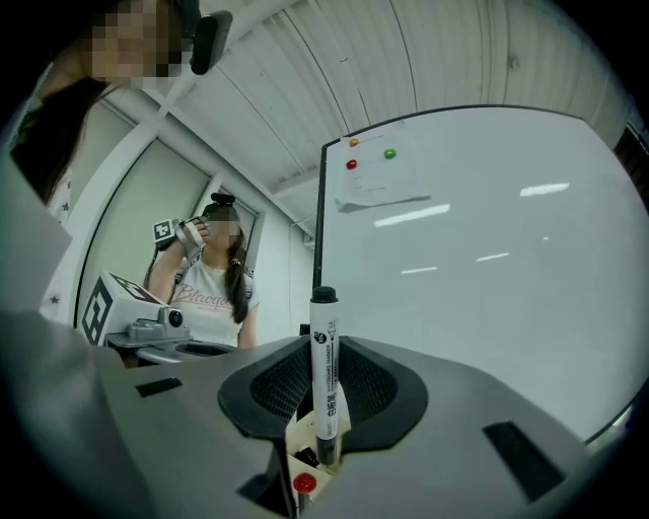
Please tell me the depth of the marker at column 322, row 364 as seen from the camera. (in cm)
8.5 cm or so.

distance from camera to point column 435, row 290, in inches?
Estimated at 7.6 in.

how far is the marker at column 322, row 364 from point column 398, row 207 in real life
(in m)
Roughly 0.274 m in a straight line.

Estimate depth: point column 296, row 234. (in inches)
91.9 in from the camera.

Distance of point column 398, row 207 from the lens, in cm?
That's 26.0 cm.

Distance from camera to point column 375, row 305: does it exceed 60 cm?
No

